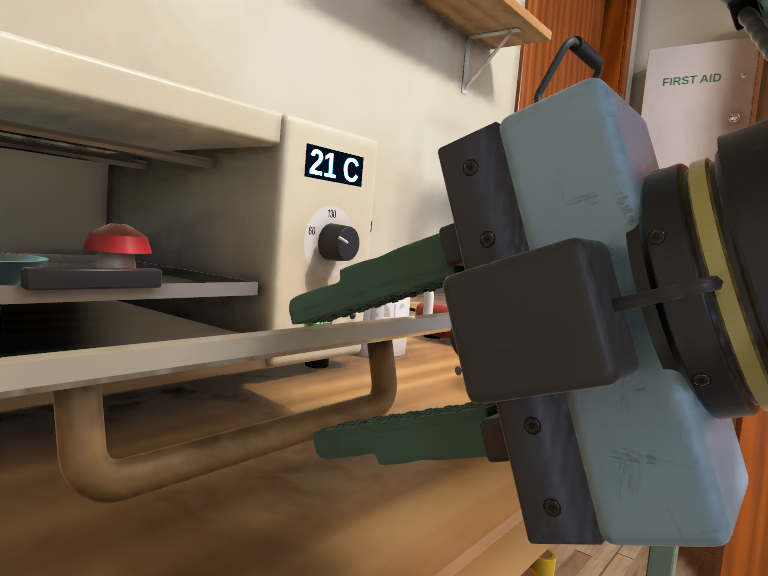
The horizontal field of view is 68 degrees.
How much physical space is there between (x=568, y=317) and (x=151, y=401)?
336 millimetres

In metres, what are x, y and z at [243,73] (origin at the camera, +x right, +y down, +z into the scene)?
(-0.209, -0.319, 0.849)

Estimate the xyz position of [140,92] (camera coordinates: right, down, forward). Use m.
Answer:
(-0.147, -0.118, 0.344)

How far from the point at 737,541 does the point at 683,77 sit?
157.4 centimetres

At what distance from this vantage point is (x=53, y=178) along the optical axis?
551mm

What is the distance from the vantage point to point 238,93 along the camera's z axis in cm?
84.7

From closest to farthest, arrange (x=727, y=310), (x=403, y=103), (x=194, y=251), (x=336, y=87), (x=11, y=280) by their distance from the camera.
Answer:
1. (x=727, y=310)
2. (x=11, y=280)
3. (x=194, y=251)
4. (x=336, y=87)
5. (x=403, y=103)

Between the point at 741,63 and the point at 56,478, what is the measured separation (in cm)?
236.5

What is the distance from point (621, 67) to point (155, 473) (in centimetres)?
241.5

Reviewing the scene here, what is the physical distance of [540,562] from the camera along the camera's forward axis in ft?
3.378

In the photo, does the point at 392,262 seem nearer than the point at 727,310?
No

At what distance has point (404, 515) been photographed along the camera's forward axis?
255 millimetres

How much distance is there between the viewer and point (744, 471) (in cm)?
15.3

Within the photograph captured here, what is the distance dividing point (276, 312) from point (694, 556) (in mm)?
2160

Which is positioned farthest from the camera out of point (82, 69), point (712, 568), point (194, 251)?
point (712, 568)

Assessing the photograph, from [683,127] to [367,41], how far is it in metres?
1.532

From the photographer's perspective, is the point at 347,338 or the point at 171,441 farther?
the point at 171,441

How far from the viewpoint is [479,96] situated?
139.5cm

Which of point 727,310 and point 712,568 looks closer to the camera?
point 727,310

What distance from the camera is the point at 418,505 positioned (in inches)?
10.48

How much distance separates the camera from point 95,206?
586mm

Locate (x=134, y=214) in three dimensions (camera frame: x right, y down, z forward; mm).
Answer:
(-246, -72, 562)

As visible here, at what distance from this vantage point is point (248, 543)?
222 millimetres
